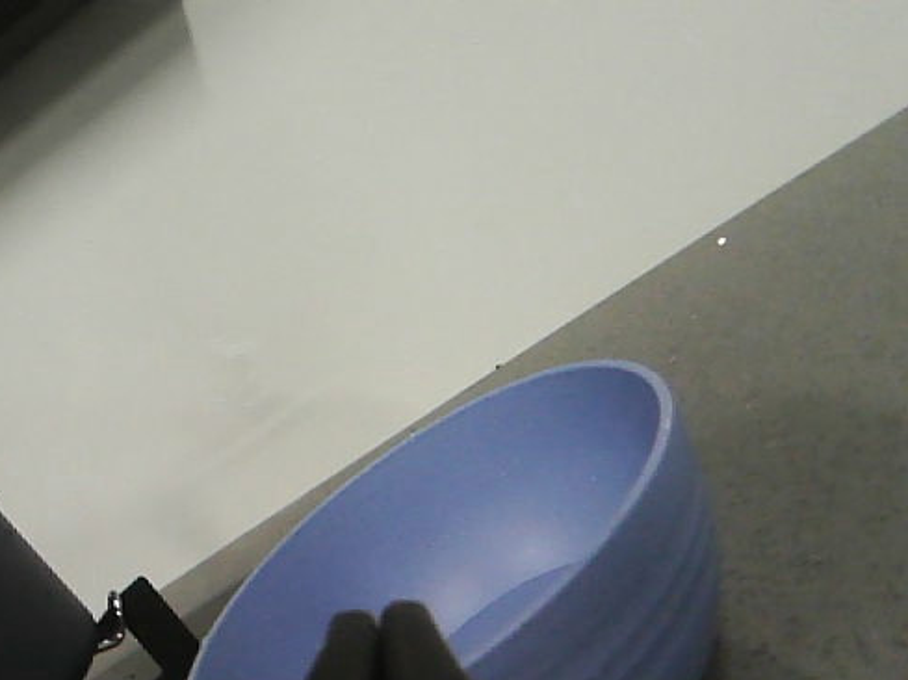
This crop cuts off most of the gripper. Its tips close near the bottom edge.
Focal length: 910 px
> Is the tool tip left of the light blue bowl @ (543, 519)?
yes
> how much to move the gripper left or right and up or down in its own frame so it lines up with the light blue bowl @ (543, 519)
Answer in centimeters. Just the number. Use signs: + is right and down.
(5.7, 6.8)
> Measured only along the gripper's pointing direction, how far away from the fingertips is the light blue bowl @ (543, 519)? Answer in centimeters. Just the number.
18.1
